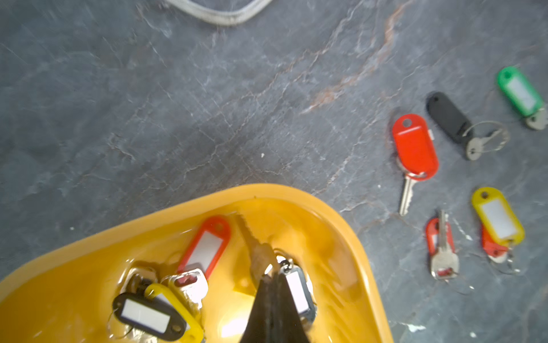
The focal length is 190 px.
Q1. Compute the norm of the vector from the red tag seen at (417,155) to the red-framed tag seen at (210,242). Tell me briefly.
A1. Roughly 16.5 centimeters in a straight line.

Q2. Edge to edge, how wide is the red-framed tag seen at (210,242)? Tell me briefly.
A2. 2.2 centimeters or so.

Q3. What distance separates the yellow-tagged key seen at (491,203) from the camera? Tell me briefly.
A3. 16.2 centimeters or so.

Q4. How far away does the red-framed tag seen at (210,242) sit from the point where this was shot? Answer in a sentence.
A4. Its depth is about 13.2 centimeters.

